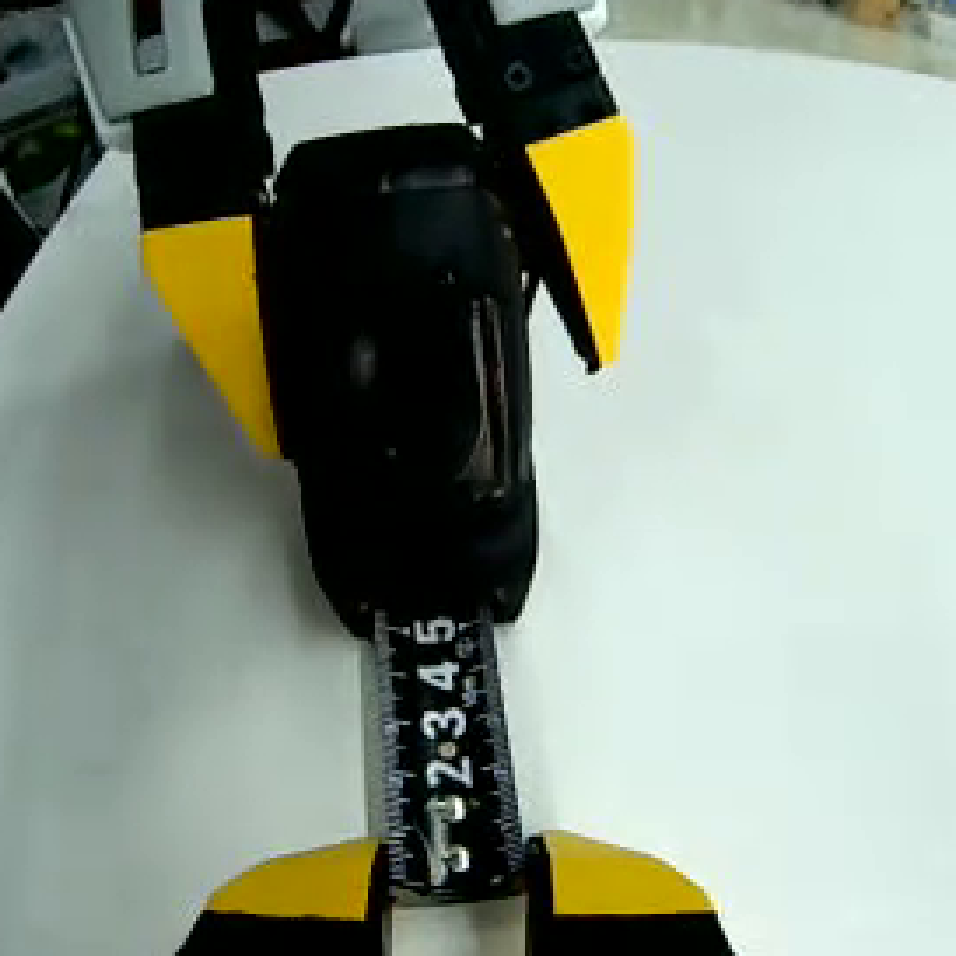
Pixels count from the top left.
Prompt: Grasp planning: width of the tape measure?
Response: 2.4 cm

